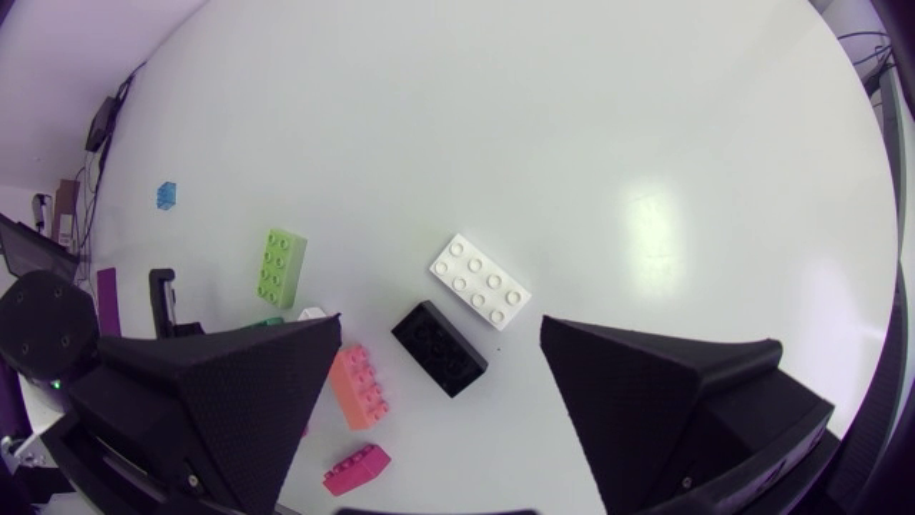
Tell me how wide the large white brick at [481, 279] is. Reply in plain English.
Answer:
It measures about 1.2 in.
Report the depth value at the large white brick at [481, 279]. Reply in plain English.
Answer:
8.1 in from the camera.
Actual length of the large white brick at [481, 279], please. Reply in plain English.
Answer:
2.5 in or so.
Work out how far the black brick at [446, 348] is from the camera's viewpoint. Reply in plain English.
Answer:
About 8.1 in.
